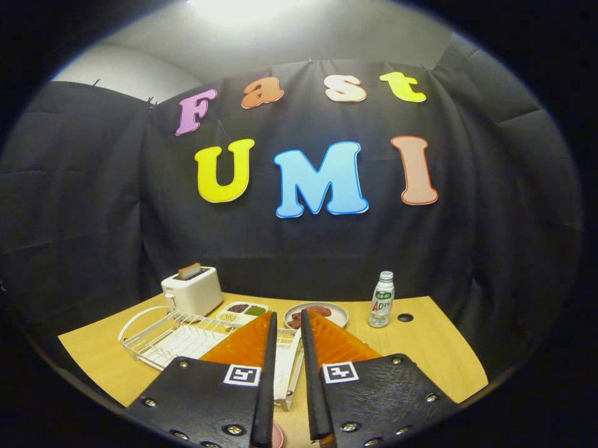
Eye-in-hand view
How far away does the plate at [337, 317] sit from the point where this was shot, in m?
0.570 m
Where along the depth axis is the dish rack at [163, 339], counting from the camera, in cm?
39.1 cm
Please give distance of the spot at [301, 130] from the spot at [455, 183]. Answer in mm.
662 mm
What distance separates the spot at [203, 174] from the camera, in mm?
825 mm
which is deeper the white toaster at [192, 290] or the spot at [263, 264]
the spot at [263, 264]
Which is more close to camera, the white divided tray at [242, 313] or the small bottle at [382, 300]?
the small bottle
